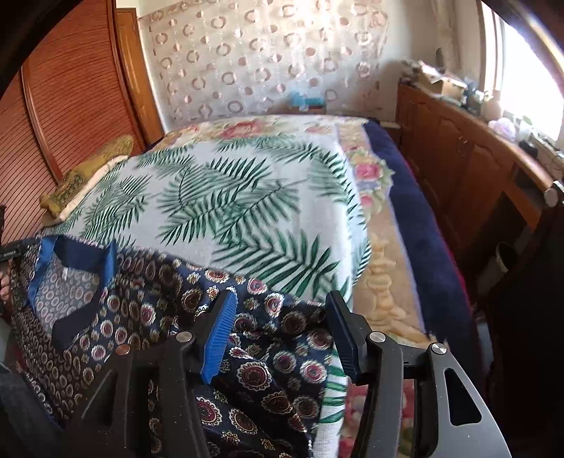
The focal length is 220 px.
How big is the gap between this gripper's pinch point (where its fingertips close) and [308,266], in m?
0.05

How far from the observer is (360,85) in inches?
58.43

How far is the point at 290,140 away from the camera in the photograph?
354 mm

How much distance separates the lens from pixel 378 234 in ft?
1.78

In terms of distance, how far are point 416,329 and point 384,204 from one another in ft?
1.30

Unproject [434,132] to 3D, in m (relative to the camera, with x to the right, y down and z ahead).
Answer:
(1.022, -0.727, 1.070)

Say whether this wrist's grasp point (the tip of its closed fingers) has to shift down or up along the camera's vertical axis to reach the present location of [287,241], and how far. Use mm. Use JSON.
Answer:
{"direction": "up", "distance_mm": 36}

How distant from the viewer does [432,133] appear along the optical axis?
109.2 centimetres

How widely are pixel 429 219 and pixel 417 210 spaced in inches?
2.01

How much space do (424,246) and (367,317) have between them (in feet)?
0.90

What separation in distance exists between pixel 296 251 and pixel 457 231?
1.27m

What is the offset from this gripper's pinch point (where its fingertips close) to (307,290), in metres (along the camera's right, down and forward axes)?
(0.018, 0.000, 0.031)

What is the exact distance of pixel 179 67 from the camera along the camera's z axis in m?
1.45

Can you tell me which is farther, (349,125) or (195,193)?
(349,125)

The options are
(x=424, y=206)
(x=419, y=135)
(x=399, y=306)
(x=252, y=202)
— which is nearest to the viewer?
(x=252, y=202)

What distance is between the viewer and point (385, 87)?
4.769 ft

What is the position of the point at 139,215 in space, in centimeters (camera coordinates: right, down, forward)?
(-20.5, -3.7, 26.6)

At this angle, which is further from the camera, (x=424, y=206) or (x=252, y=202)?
(x=424, y=206)

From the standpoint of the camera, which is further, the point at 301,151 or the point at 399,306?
the point at 399,306

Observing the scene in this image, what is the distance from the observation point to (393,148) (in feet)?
2.98

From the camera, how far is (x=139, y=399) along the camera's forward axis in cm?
4.6

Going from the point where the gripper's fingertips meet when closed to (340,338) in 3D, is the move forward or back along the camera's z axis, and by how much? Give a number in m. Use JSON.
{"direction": "back", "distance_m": 0.041}

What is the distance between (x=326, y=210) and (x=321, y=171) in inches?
3.45

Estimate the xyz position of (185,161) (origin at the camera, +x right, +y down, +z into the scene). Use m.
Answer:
(-0.178, -0.148, 0.358)

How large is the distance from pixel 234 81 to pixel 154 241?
80.33 inches

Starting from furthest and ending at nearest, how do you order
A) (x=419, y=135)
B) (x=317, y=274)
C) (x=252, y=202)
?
(x=419, y=135), (x=252, y=202), (x=317, y=274)

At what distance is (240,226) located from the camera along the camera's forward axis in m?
0.22
